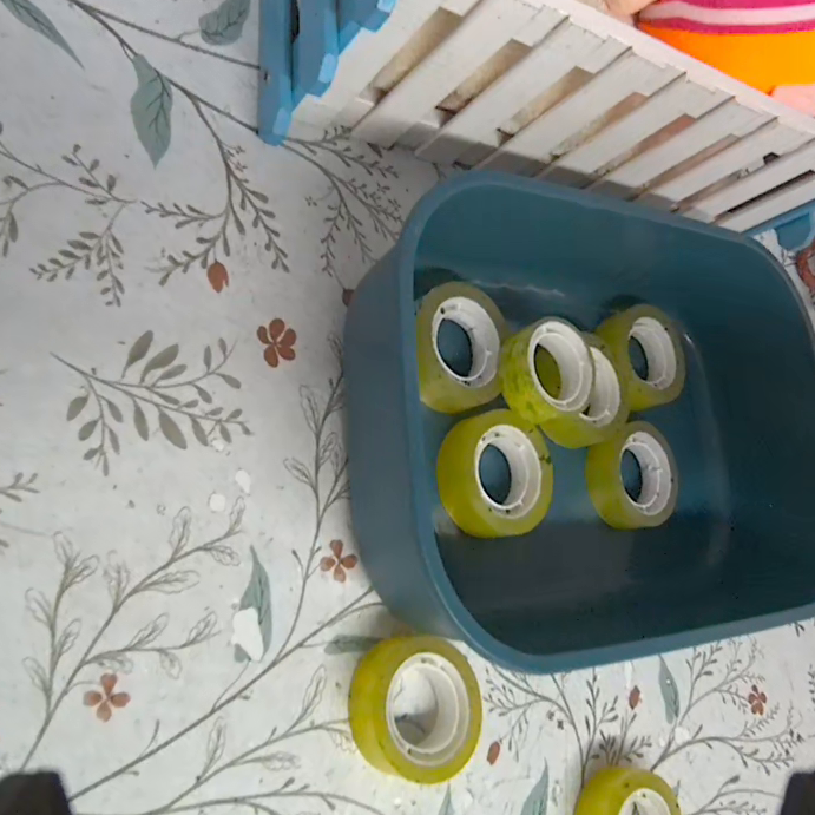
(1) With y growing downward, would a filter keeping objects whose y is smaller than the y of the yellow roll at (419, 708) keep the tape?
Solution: yes
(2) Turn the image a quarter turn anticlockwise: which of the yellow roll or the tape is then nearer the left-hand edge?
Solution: the tape
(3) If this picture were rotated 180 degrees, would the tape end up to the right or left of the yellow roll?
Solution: left
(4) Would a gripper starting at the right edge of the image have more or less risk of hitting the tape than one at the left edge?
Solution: more
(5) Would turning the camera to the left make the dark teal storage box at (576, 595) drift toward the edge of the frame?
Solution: yes
